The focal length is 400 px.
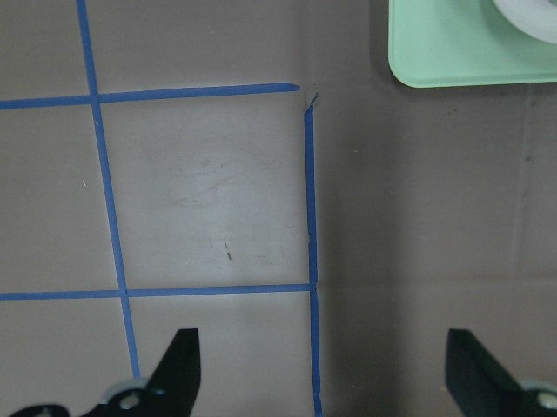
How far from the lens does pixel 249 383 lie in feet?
1.730

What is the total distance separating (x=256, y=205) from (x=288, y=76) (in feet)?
0.491

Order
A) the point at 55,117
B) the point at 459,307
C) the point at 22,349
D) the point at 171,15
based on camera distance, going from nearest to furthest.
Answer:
the point at 171,15 → the point at 55,117 → the point at 459,307 → the point at 22,349

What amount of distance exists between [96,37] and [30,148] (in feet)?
0.494

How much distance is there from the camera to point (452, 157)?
1.489 feet

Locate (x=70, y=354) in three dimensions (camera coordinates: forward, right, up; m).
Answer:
(0.527, -0.276, -0.189)

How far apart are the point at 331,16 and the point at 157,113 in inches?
8.49

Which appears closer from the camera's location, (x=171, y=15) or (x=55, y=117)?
(x=171, y=15)

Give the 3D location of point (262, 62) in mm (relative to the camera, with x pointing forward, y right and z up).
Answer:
(438, -20, 161)

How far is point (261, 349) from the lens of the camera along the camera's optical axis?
51.6cm

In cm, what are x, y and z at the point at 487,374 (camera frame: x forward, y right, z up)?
(11.5, 5.9, -4.7)

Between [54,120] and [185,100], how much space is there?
0.505 feet

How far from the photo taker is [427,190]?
0.463 metres

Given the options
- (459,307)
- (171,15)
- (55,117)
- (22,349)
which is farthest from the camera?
(22,349)

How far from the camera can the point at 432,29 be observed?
421mm

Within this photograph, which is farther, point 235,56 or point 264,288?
point 264,288

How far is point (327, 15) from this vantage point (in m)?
0.425

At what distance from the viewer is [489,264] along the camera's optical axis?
1.576 feet

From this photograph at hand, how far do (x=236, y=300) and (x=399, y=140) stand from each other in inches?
10.70

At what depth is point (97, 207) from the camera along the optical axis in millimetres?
481

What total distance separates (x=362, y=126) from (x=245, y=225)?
0.176 metres

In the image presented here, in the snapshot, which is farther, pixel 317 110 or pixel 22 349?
pixel 22 349

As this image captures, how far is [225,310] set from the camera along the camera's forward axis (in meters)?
0.505
